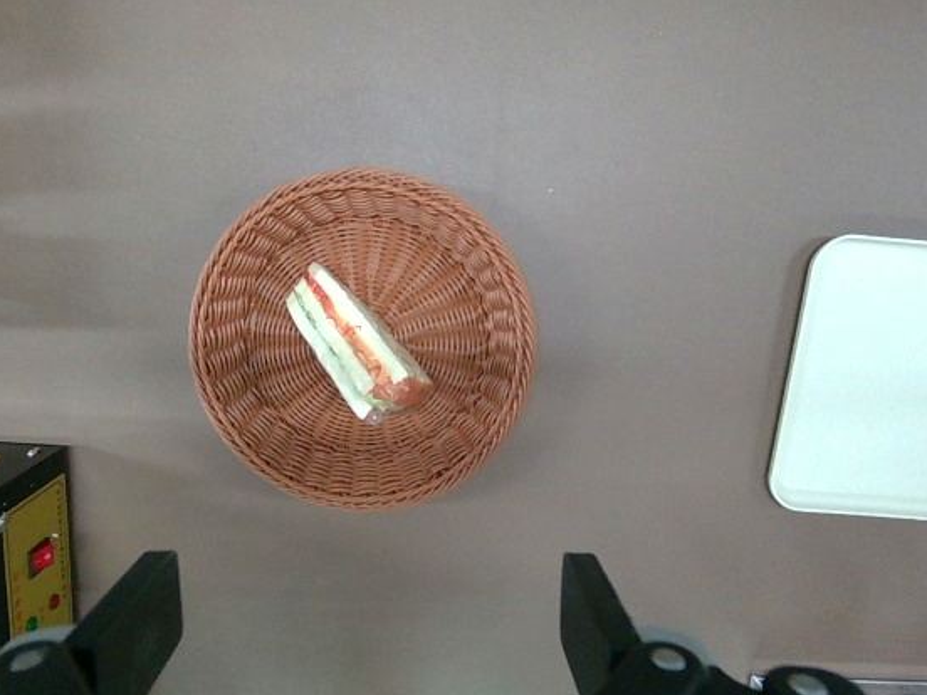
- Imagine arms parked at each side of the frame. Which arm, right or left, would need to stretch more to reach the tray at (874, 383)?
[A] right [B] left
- B
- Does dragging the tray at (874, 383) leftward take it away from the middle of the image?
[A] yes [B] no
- B
